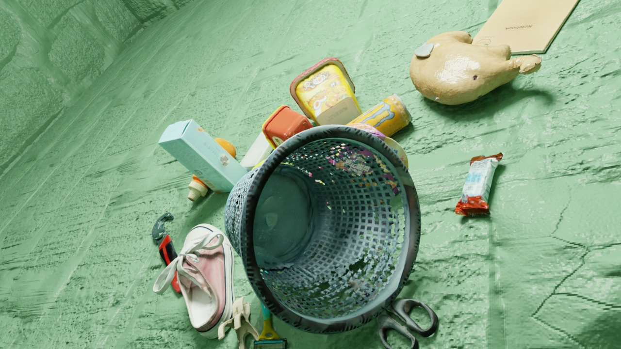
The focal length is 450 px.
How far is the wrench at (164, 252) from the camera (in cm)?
86.9
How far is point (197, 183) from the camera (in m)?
0.94
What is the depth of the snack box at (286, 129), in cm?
85.4
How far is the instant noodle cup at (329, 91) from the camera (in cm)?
85.1
